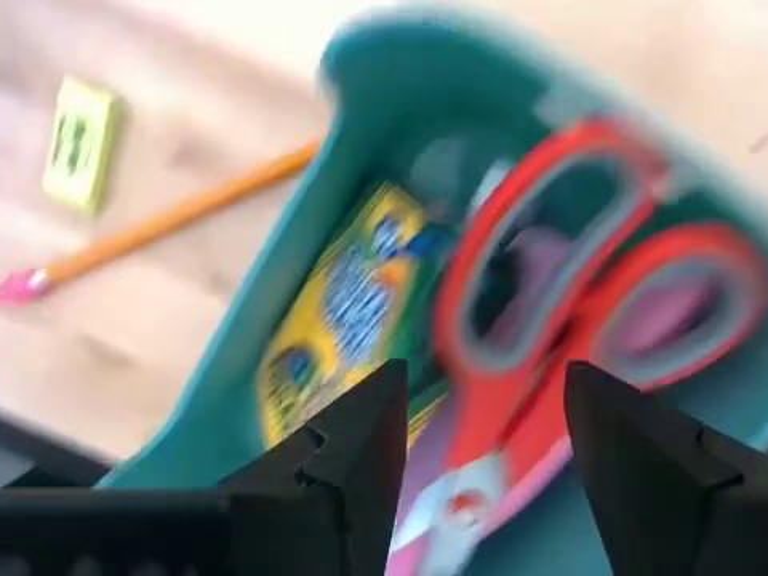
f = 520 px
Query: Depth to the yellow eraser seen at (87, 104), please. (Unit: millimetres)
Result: Roughly 206 mm
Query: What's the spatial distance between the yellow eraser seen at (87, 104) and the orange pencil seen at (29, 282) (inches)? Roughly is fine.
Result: Roughly 3 in
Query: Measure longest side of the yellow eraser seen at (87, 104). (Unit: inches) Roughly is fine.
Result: Roughly 2 in
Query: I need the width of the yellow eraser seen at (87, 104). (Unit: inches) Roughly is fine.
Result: Roughly 1 in
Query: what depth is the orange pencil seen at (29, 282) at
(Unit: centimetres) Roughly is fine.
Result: Roughly 23 cm
